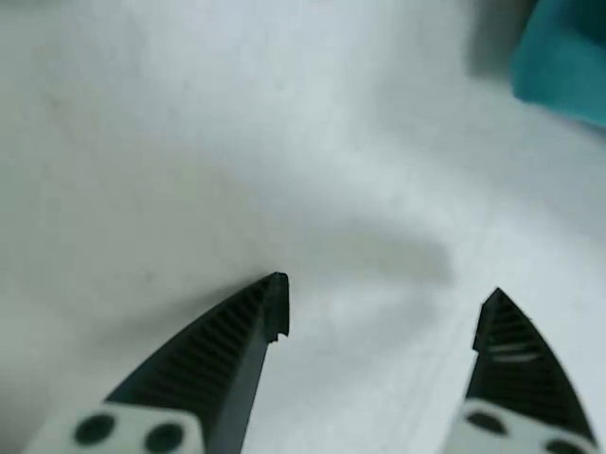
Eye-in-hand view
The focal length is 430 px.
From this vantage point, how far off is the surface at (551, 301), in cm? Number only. 14.2
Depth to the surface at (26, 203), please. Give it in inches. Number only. 4.2
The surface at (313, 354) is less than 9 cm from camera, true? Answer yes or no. no
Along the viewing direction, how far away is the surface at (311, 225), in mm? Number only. 123
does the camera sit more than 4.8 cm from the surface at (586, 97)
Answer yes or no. yes
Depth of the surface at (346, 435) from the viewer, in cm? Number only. 13.2
